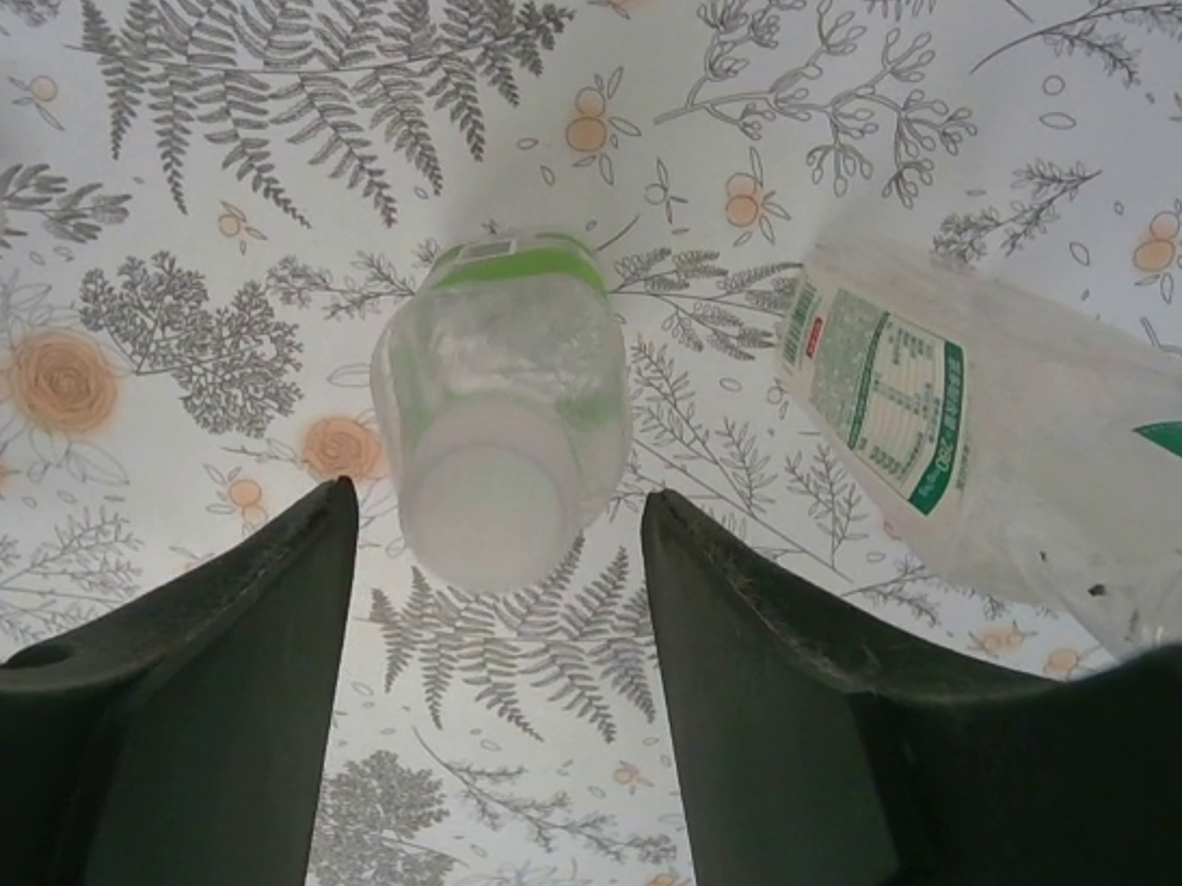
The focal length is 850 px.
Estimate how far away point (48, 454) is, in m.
0.325
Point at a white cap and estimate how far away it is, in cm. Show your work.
Position in the image: (491, 480)
Edges: (400, 495), (578, 495)
Apparent size = 578 - 400 = 178 px
Real size ≈ 3.5 cm
Depth = focal length · real size / apparent size = 850 · 3.5 / 178 = 16.7 cm
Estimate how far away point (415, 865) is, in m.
0.385
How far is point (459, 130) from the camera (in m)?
0.280
